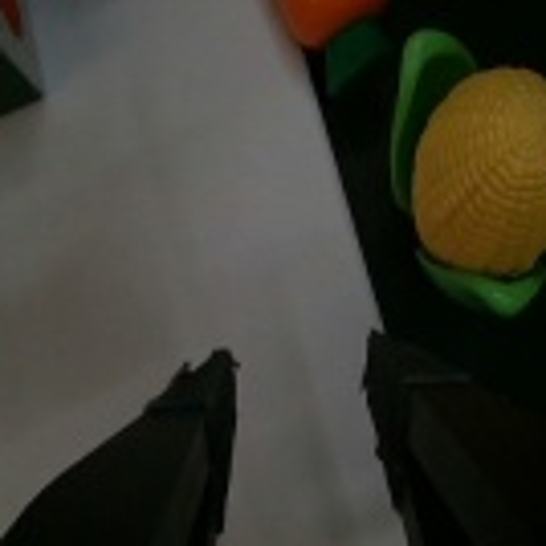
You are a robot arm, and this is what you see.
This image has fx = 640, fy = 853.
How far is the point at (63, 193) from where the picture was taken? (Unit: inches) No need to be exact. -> 9 inches
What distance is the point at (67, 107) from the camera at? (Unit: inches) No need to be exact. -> 9 inches
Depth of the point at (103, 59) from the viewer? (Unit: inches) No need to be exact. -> 9 inches
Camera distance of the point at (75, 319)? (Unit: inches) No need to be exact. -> 9 inches
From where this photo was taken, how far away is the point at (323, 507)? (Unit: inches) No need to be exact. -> 8 inches
